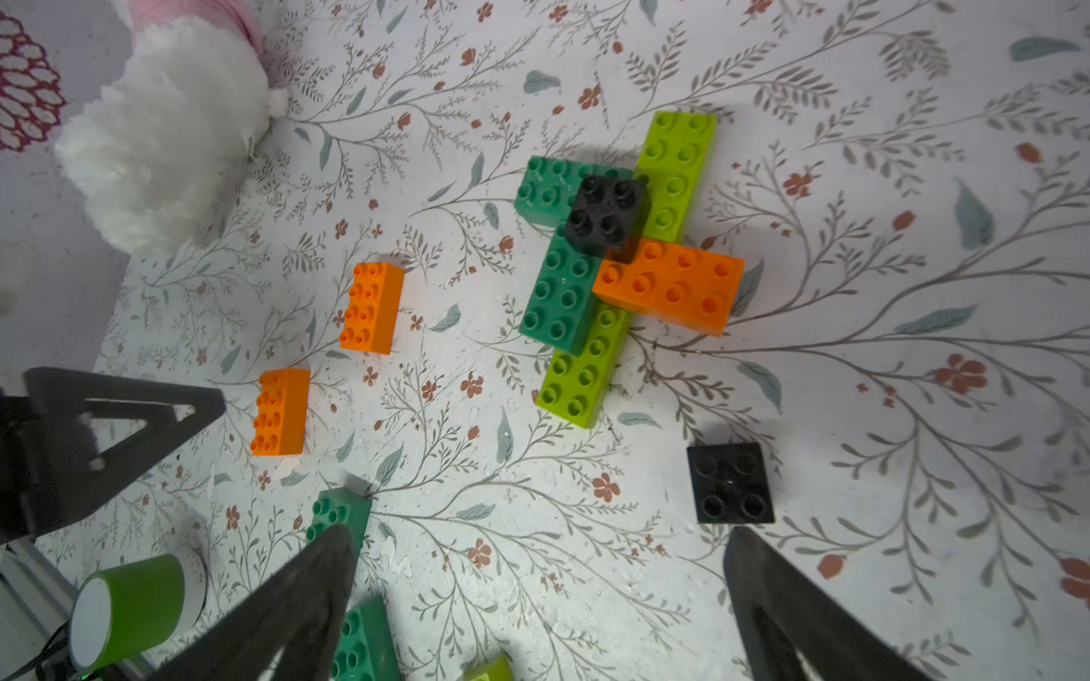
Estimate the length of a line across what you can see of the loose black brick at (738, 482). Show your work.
Real size ≈ 3.3 cm
Edges: (692, 490), (767, 478)
Size in pixels = √((767 - 692)² + (490 - 478)²) = 76 px
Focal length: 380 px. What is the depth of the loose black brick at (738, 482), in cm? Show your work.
Depth = focal length × real size / size in pixels = 380 × 3.3 / 76 = 16.5 cm
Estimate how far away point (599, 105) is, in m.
0.26
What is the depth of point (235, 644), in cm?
6.1
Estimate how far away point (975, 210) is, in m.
0.17
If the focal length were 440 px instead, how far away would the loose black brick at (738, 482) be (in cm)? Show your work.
Depth = focal length × real size / size in pixels = 440 × 3.3 / 76 = 19.1 cm
